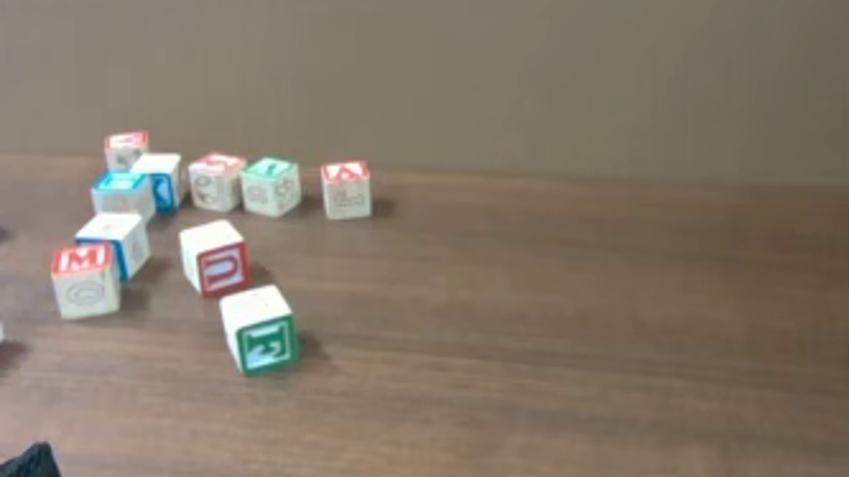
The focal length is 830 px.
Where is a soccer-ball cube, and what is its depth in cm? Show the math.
Position in the image: (80, 266)
Opposite edges: (80, 245), (91, 315)
Size in the image = √((91 - 80)² + (315 - 245)²) = 71 px
Physical size ≈ 4.0 cm
Depth = focal length · physical size / size in the image = 830 · 4.0 / 71 = 46.8 cm
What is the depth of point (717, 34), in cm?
57.4
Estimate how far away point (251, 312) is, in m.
0.413
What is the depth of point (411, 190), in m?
0.611
